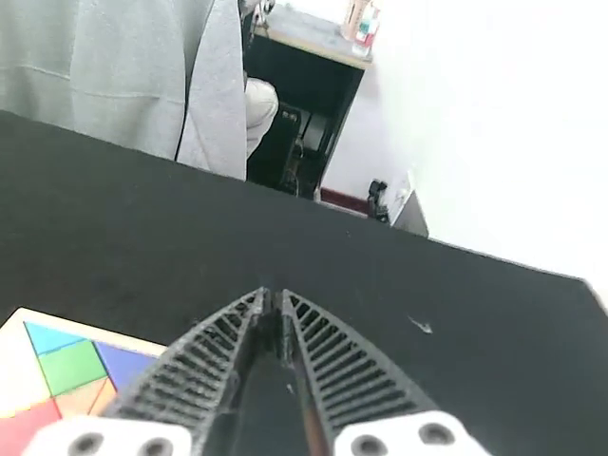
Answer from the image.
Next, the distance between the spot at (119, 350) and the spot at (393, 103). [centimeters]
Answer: 161.1 cm
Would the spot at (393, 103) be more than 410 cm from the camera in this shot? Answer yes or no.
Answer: no
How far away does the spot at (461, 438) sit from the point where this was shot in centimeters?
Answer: 7.3 cm
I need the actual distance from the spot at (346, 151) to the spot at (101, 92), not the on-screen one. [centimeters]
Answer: 138.2 cm
